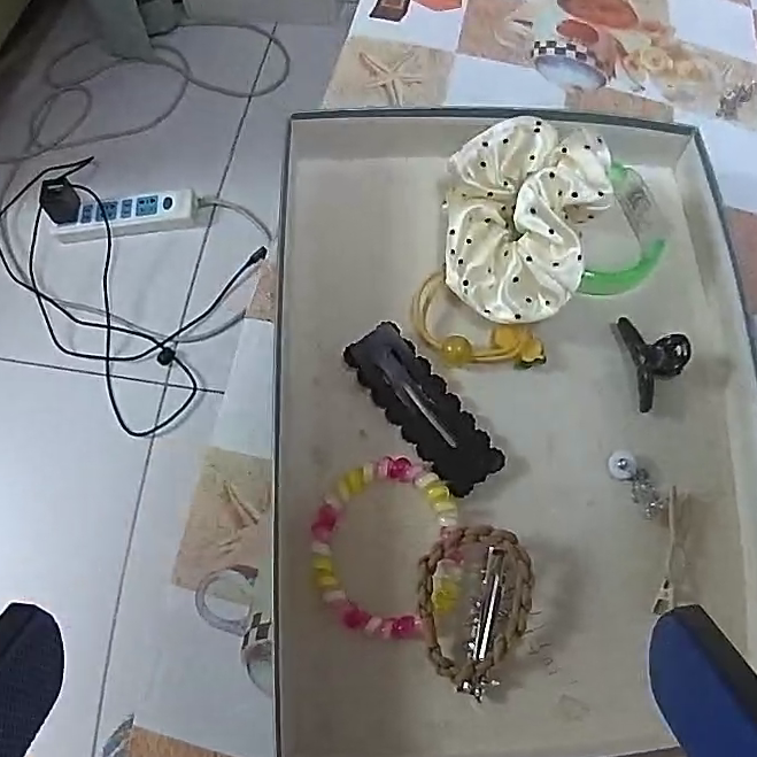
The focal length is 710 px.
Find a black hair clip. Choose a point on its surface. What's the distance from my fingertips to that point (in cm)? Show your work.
Where the fingertips would meet: at (354, 590), depth ≈ 13.1 cm
Black hair clip: at (434, 422), depth ≈ 29.7 cm
Ahead = object depth - fingertip depth = 29.7 - 13.1 = 16.6 cm
Right of the fingertips ≈ 3.3 cm
Down from the fingertips ≈ -2.8 cm
Straight-line distance = √(ahead² + right² + down²) = √(16.6² + 3.3² + (-2.8)²) = 17.2 cm
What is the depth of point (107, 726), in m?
0.80
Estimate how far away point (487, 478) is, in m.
0.30
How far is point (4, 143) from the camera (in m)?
1.06
